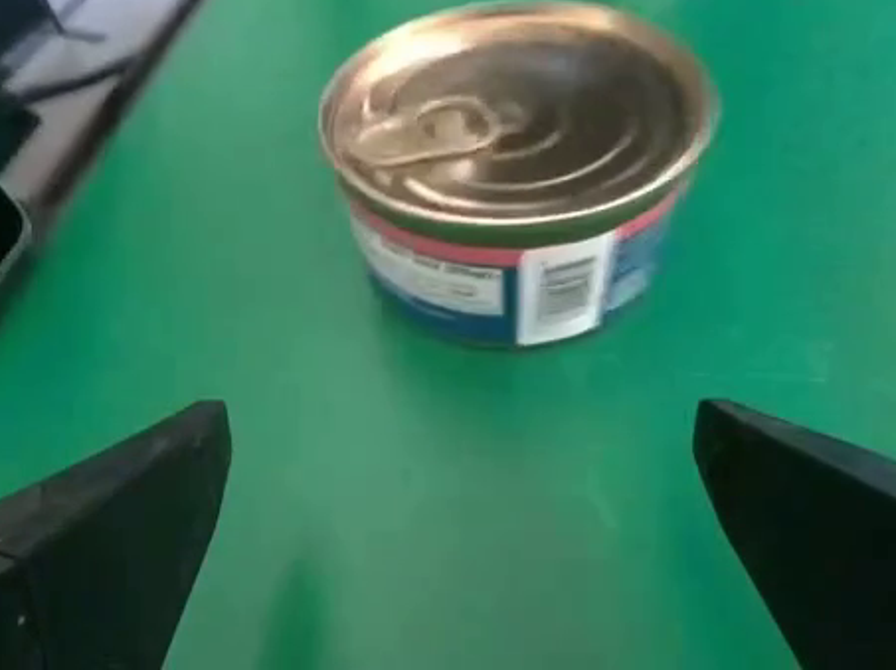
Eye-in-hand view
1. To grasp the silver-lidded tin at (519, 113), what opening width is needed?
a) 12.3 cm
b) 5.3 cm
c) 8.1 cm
c
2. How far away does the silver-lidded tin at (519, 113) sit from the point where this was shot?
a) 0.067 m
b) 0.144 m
b
